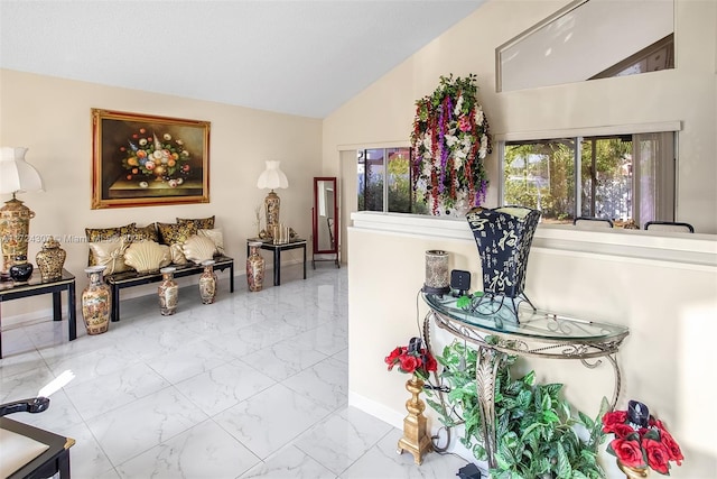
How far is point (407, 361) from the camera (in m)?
2.090
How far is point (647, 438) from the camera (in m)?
1.386
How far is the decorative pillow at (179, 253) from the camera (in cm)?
513.7
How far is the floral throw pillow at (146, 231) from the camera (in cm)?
506.6
